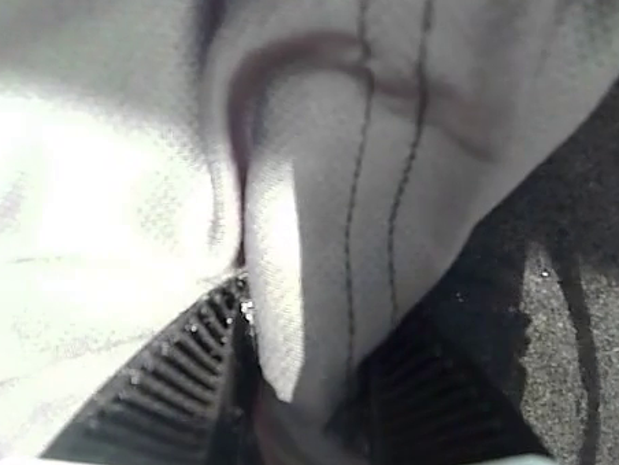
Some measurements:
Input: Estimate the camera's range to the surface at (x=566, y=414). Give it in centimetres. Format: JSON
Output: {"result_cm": 14.0}
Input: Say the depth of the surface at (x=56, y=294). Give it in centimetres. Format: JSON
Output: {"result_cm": 13.3}
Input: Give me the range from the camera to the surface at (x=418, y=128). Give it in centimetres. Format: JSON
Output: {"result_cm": 9.7}
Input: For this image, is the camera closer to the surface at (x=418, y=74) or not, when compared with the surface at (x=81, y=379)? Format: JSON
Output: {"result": true}
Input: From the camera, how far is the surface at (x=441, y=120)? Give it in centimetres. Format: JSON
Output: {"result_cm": 9.6}
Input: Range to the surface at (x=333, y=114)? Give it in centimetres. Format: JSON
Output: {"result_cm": 9.5}
